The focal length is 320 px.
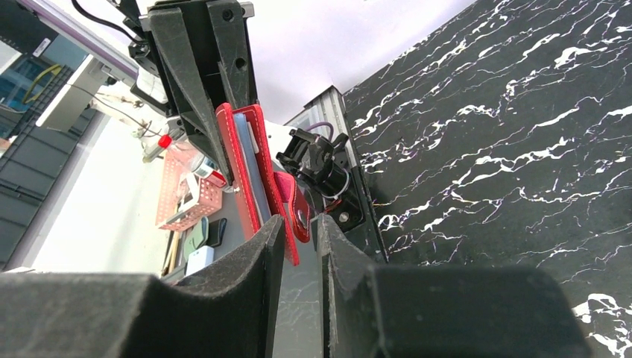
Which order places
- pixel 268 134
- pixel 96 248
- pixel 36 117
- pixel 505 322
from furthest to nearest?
pixel 36 117, pixel 96 248, pixel 268 134, pixel 505 322

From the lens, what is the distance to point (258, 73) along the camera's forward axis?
769mm

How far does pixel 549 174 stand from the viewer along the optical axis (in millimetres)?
402

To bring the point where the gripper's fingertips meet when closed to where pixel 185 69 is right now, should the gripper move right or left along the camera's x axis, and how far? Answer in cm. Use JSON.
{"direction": "left", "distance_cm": 8.1}

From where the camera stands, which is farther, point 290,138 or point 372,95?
point 372,95

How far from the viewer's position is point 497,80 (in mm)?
519

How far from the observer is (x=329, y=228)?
12.0 cm

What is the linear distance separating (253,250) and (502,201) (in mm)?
417

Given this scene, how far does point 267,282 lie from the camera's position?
0.329 ft

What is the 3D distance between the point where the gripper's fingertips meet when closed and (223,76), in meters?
0.141

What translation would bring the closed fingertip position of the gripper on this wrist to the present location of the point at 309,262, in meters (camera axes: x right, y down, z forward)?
(-0.005, 0.128, 0.436)

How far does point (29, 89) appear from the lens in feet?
7.807

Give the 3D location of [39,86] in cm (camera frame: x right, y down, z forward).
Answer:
(-212.8, -73.1, 245.0)

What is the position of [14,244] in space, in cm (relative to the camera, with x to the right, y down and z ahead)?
(-165.4, 33.9, 175.1)

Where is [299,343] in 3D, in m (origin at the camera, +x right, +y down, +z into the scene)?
(-0.028, 0.258, 0.515)

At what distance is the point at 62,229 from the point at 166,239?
2.300 feet

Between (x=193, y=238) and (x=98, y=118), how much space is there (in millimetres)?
2389

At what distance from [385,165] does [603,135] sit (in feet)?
0.977

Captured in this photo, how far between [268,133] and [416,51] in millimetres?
379

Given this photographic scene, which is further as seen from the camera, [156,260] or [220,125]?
[156,260]

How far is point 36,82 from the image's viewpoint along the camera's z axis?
246.7cm

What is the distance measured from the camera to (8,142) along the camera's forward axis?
1992mm

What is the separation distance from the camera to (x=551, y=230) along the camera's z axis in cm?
37.2

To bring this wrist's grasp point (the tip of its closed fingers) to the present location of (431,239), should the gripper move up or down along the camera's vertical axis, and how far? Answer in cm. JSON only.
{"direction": "down", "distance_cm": 6.3}

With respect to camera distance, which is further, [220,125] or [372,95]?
[372,95]

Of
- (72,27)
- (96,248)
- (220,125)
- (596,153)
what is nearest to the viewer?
(220,125)

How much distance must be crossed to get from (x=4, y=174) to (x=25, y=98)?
75.4cm
